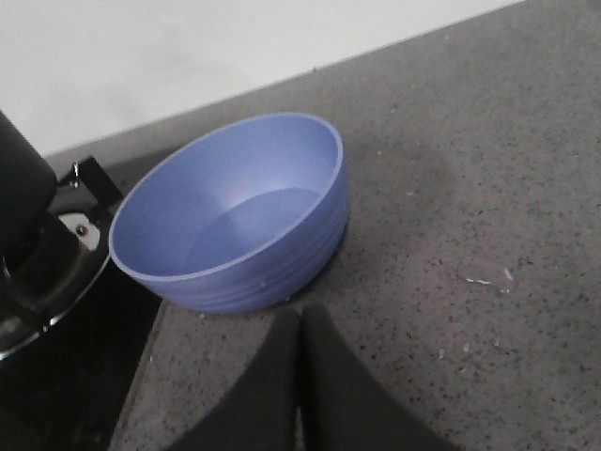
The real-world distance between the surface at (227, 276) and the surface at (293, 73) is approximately 0.403 meters.
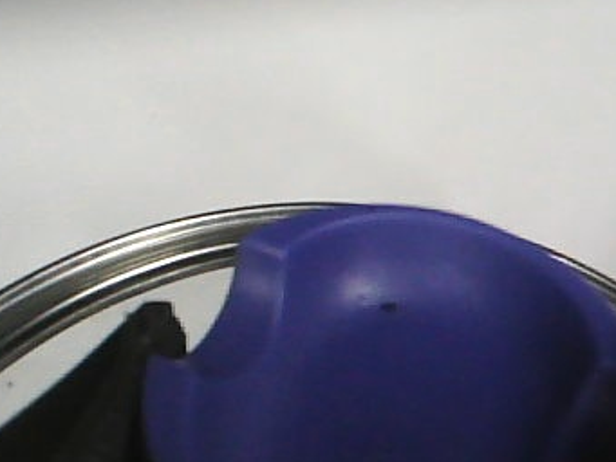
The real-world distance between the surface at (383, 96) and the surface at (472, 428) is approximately 0.344 meters.
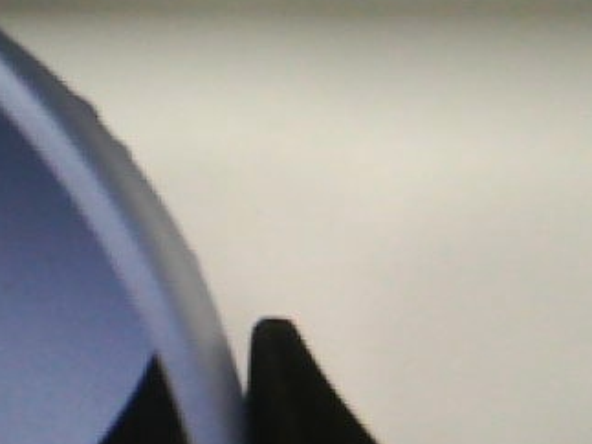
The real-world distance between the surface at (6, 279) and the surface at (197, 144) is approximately 0.207 meters.
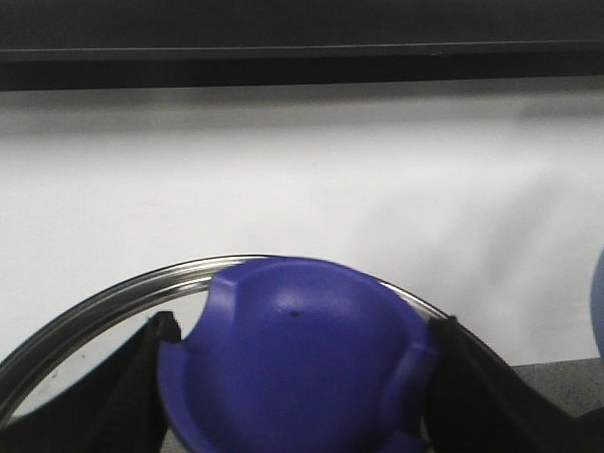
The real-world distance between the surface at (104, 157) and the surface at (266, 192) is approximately 0.121 meters.
